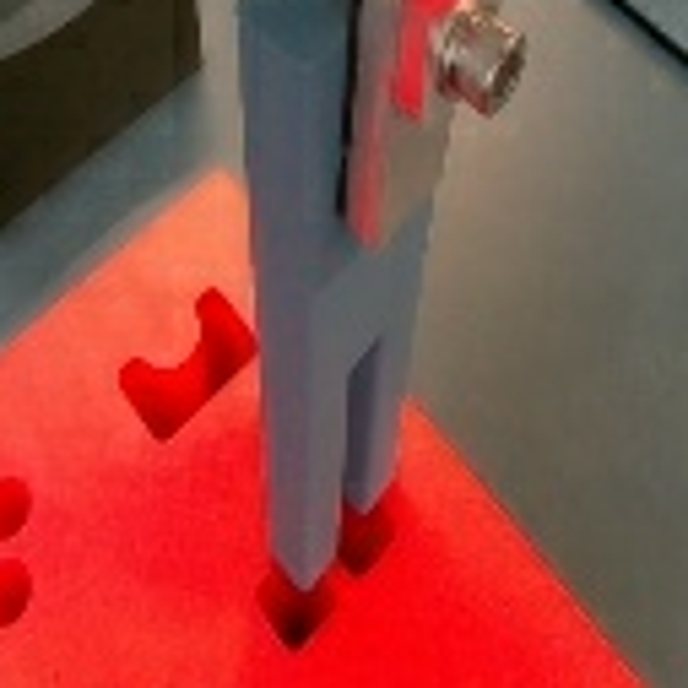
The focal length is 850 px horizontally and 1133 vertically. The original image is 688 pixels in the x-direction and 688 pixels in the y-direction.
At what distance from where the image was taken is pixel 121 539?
0.245 metres

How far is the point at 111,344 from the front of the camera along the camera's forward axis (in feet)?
0.888

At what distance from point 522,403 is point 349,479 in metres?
0.116

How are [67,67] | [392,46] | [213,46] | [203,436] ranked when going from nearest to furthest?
[392,46] → [203,436] → [67,67] → [213,46]

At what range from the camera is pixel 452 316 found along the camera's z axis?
340mm

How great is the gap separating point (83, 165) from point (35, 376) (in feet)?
0.399

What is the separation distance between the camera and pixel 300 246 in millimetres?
142

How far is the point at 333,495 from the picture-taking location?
0.209m

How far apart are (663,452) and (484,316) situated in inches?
2.96

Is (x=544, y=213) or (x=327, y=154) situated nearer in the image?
(x=327, y=154)

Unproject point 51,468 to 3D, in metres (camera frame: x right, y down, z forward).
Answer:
(-0.089, 0.028, 0.252)

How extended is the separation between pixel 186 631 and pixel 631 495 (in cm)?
16.6

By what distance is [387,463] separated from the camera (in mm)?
230

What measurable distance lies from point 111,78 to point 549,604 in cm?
23.6

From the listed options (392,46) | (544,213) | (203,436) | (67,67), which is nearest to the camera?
(392,46)

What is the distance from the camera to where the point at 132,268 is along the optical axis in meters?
0.283

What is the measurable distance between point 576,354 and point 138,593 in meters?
0.184

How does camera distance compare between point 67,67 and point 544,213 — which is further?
point 544,213

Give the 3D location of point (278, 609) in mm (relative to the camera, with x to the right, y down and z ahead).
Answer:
(-20, 59, 254)

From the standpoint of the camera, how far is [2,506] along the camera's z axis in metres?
0.253

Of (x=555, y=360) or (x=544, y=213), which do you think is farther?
(x=544, y=213)

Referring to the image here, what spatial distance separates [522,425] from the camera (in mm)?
321

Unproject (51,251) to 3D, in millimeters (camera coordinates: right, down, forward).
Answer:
(-122, -29, 345)
